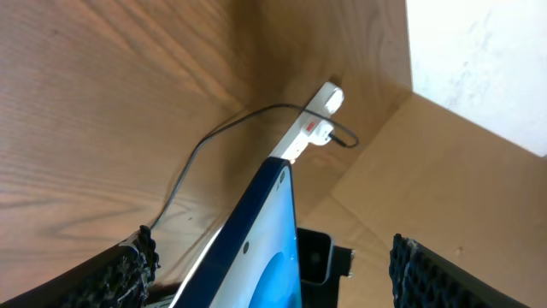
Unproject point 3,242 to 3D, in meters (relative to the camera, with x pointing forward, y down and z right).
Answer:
(0.283, 0.090, -0.279)

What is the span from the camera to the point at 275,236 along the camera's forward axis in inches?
4.00

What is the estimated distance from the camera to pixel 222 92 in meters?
0.356

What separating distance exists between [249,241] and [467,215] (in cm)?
80.2

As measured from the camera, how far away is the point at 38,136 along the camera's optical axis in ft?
0.805

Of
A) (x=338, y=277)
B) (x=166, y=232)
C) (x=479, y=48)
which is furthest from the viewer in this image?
(x=479, y=48)

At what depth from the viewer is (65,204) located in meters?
0.303

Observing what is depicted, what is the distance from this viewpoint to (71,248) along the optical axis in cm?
34.4

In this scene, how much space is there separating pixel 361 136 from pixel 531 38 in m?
0.421

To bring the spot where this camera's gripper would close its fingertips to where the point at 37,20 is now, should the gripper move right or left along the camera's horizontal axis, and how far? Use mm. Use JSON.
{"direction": "left", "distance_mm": 171}

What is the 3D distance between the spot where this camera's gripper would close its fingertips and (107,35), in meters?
0.238

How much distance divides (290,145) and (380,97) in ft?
1.134

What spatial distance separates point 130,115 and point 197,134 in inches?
3.70

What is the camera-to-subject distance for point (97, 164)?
0.984 ft

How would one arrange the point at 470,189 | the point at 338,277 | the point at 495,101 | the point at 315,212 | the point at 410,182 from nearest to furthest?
the point at 338,277 < the point at 495,101 < the point at 470,189 < the point at 410,182 < the point at 315,212

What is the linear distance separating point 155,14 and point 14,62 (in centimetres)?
11.1

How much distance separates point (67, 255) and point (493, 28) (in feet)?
2.297

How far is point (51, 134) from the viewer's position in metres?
0.252

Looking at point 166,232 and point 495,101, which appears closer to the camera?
point 166,232

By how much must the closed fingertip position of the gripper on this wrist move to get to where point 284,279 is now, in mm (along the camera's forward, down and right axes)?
(30, 23, 5)

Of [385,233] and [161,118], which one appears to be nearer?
[161,118]

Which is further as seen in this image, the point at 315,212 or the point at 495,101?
the point at 315,212

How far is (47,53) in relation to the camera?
0.213 metres

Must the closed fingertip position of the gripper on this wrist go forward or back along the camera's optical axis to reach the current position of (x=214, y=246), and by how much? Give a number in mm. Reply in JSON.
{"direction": "back", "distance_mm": 19}

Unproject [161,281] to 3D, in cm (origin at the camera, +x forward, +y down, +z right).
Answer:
(54.0, 24.7, -22.5)

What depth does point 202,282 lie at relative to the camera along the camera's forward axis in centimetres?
6.8

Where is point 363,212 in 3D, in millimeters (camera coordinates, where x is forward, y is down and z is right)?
(826, 172, 261)
